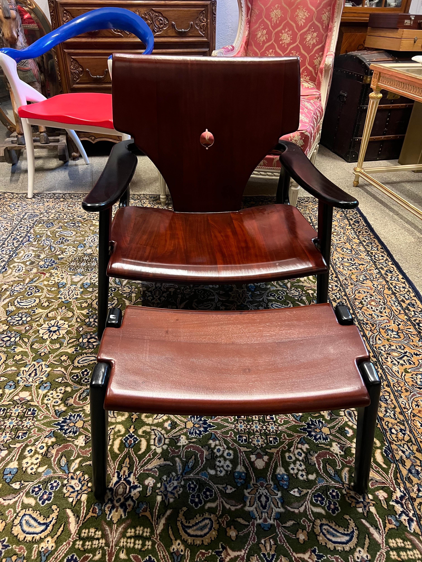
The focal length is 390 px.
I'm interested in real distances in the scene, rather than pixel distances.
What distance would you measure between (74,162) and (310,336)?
9.30 ft

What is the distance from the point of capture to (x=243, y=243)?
4.45 feet

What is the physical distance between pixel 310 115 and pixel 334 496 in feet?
6.34

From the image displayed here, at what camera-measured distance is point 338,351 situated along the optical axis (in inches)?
38.1

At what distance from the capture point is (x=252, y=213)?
1532 millimetres

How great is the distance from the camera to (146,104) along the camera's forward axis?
1395 mm

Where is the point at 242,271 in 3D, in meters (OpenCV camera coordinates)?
(0.10, -0.03, 1.22)

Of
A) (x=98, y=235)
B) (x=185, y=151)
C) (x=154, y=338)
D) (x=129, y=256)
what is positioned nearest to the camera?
(x=154, y=338)

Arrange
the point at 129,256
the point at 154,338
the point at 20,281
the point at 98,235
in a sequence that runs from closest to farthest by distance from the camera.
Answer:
the point at 154,338 < the point at 129,256 < the point at 20,281 < the point at 98,235

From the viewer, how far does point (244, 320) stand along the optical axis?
1.09 metres

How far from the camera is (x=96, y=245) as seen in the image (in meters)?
2.15

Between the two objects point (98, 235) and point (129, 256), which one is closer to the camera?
point (129, 256)

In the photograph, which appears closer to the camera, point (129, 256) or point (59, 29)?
point (129, 256)

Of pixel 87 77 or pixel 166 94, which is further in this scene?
pixel 87 77

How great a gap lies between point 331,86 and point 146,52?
70.3 inches

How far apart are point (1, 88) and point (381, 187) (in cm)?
313

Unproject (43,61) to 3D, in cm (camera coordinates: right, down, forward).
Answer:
(-139, -182, 322)

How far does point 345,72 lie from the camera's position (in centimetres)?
313

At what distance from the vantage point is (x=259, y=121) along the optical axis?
1.47 m

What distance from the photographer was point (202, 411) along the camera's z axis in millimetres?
840

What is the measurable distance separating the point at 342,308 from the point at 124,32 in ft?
8.90

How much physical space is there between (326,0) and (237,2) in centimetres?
116

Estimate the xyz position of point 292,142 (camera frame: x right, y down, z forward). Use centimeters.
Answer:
(33, -57, 160)
